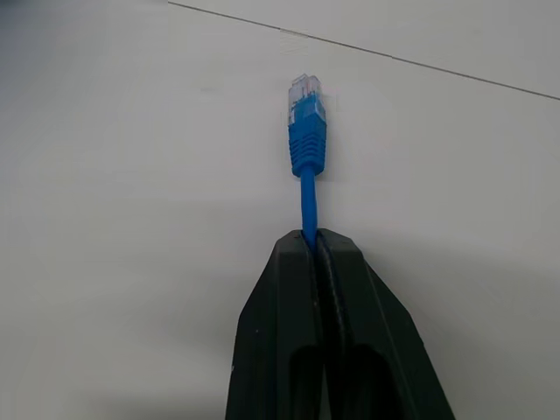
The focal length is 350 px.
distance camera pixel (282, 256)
approximately 7.4 cm
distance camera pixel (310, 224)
approximately 9.2 cm
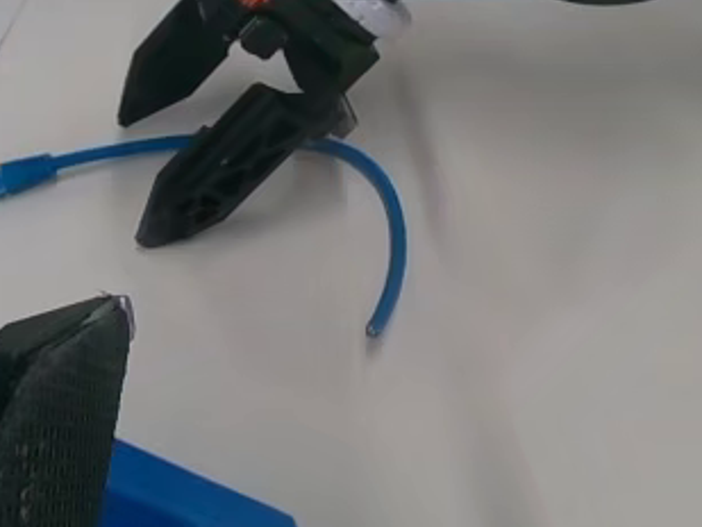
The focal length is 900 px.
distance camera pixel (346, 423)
approximately 25.2 cm
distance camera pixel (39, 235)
approximately 33.3 cm
